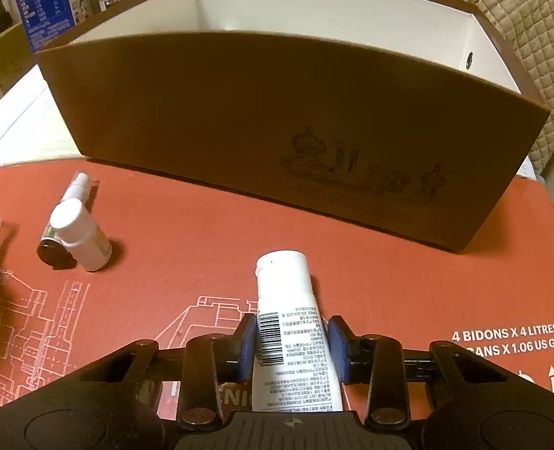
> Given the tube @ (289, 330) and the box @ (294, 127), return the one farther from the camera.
the box
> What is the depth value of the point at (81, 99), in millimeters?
204 mm
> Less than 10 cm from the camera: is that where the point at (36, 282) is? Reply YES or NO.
NO
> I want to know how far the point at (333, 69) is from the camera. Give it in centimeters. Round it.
13 cm
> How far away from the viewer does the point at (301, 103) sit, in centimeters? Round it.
15 cm
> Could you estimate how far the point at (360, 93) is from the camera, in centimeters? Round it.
14 cm
